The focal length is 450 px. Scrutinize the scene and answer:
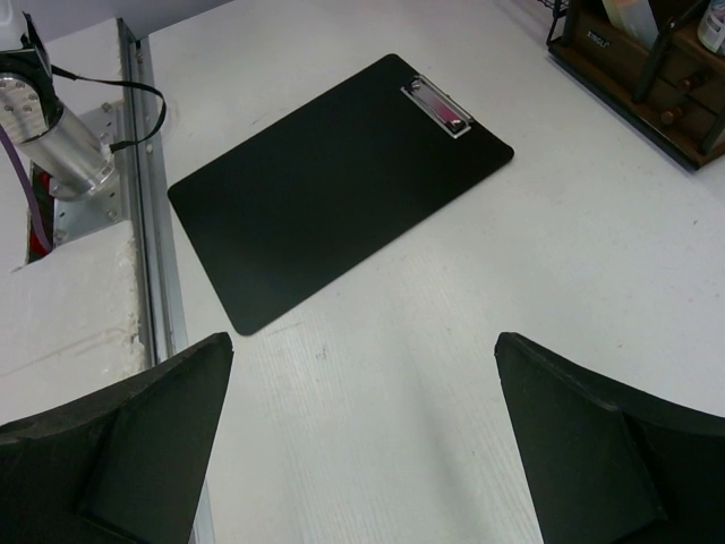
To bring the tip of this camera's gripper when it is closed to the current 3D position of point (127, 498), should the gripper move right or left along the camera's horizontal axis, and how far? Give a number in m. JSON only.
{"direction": "left", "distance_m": 0.044}

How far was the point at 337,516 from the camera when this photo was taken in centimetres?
31.3

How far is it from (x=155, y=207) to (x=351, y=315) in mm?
262

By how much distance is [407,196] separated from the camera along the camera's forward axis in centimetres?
42.6

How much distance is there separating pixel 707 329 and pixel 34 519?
395 mm

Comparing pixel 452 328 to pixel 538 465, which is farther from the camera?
pixel 452 328

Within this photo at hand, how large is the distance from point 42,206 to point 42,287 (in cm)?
11.1

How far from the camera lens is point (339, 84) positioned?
20.30 inches

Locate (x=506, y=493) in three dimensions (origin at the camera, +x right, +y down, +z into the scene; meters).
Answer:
(0.094, 0.148, 0.300)

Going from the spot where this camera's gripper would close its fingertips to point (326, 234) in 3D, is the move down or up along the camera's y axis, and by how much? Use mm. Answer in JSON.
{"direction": "up", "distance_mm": 62}

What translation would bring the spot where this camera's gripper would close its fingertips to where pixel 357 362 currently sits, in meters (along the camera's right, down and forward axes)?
(-0.007, 0.047, 0.213)

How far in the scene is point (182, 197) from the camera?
480 millimetres

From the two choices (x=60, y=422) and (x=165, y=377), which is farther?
(x=165, y=377)

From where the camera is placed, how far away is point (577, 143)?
418 millimetres

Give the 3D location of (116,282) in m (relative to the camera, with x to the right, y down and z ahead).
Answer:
(-0.249, 0.007, 0.437)

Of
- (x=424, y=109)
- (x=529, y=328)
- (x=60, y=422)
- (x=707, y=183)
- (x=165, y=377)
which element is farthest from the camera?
(x=424, y=109)

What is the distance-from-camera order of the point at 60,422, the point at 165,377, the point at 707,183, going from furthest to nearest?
the point at 707,183 > the point at 165,377 > the point at 60,422

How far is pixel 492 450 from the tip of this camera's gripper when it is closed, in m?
0.213

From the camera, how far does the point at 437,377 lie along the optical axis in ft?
1.128

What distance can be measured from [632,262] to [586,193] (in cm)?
7.5

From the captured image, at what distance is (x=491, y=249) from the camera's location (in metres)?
0.385

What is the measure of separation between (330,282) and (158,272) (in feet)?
0.592

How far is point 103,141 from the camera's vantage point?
1.701 feet

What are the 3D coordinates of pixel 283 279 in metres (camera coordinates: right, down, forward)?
(-0.077, 0.004, 0.409)

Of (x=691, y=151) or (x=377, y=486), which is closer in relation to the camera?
(x=377, y=486)

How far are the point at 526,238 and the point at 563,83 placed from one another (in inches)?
7.53

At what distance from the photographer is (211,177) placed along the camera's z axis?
19.10 inches
